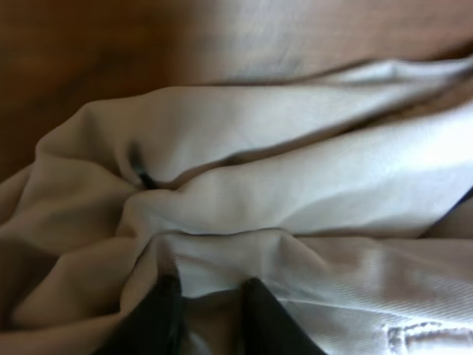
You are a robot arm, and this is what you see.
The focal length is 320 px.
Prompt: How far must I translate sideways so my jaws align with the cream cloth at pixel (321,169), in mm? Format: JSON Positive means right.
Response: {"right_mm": 32}

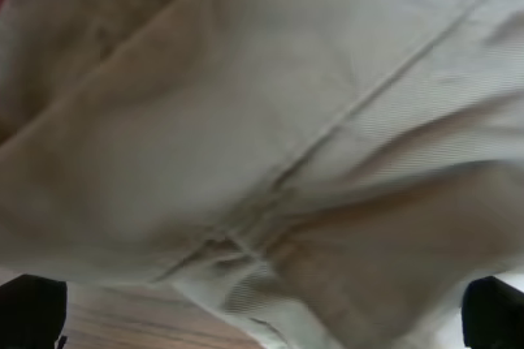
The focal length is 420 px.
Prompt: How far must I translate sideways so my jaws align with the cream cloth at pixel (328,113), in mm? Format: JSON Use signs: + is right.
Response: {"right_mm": 16}

